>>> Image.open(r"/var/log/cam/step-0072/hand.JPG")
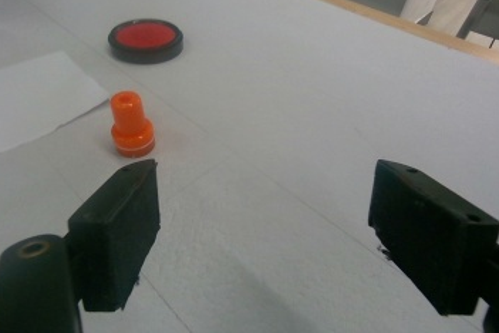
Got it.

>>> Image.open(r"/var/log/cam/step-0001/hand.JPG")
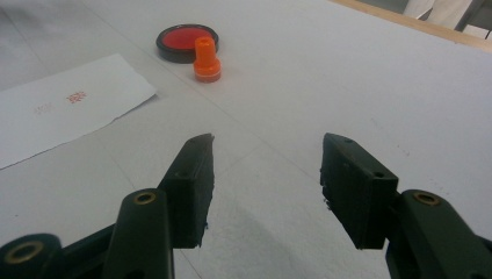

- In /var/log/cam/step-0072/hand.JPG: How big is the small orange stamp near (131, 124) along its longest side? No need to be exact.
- Looks like 40 millimeters.
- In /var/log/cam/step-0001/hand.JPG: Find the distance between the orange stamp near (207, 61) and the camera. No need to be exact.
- I'd say 234 millimeters.
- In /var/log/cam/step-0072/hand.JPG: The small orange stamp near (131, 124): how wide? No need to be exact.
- The small orange stamp near (131, 124): about 24 millimeters.
